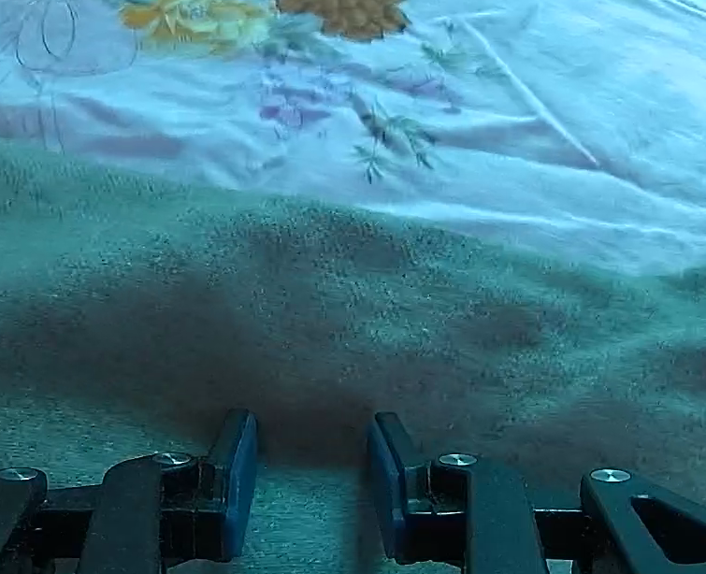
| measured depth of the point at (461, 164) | 9.4 inches |
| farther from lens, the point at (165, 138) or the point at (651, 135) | The point at (651, 135) |
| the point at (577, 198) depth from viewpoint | 9.4 inches |
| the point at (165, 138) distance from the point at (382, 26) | 4.7 inches |
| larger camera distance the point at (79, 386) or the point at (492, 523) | The point at (79, 386) |
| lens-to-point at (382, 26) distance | 11.3 inches |
